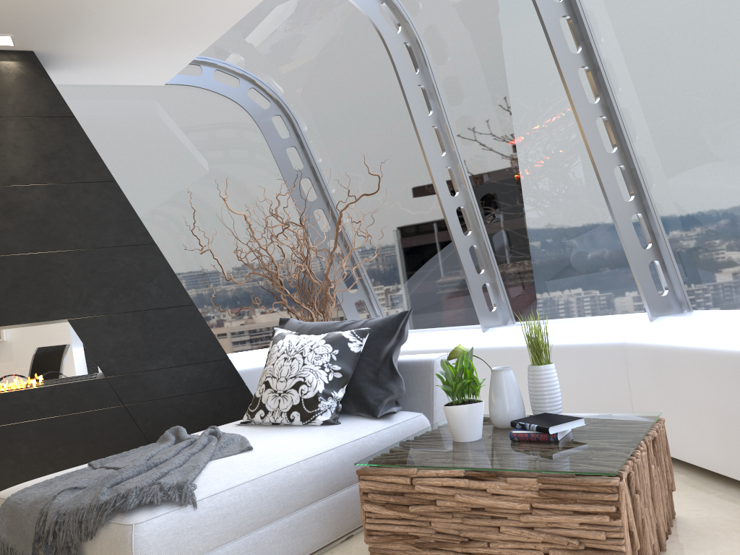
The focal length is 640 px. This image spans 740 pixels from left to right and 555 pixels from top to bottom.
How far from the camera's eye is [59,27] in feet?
12.7

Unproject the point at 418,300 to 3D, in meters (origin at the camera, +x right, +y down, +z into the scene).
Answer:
(0.41, 0.20, 5.40)

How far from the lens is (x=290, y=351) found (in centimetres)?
340

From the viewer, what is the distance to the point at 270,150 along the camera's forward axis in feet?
18.4

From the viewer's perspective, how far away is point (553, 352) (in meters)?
3.93

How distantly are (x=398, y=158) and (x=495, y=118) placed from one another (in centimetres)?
95

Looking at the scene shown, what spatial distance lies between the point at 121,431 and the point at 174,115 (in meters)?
2.63

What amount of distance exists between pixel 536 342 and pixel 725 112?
1409 mm

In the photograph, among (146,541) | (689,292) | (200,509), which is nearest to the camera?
(146,541)

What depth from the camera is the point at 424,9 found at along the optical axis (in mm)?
4269

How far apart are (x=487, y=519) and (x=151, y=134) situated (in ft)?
14.1

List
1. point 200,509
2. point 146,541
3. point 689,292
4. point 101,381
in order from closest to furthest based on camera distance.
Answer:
1. point 146,541
2. point 200,509
3. point 689,292
4. point 101,381

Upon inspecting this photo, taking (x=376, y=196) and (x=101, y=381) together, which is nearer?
(x=101, y=381)

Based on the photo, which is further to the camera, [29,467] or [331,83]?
[331,83]

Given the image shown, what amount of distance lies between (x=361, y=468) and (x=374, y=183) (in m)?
3.19

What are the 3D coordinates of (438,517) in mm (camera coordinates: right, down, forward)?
(240, 843, 2249)

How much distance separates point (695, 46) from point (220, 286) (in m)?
3.83

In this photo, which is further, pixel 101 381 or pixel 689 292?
pixel 101 381

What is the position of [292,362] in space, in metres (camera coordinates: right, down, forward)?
(-0.40, 0.44, 3.34)

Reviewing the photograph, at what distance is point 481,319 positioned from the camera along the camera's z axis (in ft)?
15.1

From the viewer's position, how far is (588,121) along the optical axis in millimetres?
3598

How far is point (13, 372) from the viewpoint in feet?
13.5

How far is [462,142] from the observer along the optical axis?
178 inches
